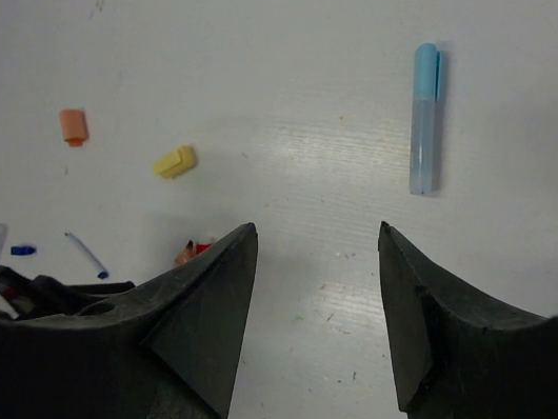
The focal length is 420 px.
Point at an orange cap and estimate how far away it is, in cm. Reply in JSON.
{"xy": [73, 119], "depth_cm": 50.1}
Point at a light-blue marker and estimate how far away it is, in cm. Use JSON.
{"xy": [429, 58], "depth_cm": 31.7}
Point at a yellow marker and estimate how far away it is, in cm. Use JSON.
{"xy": [180, 159], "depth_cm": 42.3}
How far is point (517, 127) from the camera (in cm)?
30.7
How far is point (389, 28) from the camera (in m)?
0.35
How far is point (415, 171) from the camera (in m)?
0.33
